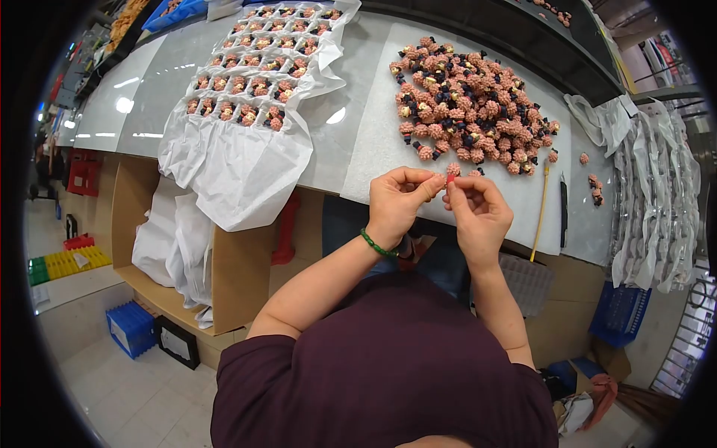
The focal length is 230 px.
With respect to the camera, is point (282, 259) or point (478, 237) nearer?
point (478, 237)

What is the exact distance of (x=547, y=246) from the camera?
1.035ft

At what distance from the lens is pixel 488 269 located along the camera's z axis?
238 mm

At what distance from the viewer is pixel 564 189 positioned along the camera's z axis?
1.012 ft

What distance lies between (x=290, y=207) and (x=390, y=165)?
0.679 meters

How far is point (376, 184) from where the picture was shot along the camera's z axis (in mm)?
266

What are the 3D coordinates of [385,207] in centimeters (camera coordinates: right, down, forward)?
(1.2, -1.7, 25.0)

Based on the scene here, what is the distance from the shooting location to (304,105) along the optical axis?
0.279 m

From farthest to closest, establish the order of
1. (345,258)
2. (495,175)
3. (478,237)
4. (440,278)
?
(440,278), (495,175), (345,258), (478,237)

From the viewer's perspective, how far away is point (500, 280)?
9.80 inches

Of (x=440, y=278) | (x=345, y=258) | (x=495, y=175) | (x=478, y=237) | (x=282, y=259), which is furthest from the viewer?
(x=282, y=259)

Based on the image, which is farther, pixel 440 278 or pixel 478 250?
pixel 440 278

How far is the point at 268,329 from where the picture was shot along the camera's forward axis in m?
0.248

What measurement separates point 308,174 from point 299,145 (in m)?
0.045

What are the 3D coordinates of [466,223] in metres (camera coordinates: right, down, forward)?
(0.097, 0.000, 0.231)

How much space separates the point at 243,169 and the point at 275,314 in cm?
19.4

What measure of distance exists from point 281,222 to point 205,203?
618 mm

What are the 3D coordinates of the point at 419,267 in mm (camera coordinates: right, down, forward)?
(108, 105, 538)

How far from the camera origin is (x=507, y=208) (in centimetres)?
21.4

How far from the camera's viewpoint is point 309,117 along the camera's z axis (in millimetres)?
296

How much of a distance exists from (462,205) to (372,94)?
210 millimetres

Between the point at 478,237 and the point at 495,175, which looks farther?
the point at 495,175

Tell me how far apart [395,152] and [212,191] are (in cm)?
25.5
